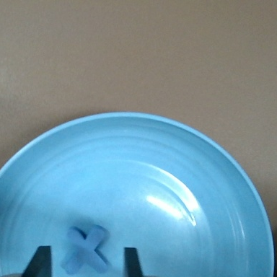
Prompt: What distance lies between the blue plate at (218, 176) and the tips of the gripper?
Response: 10.3 centimeters

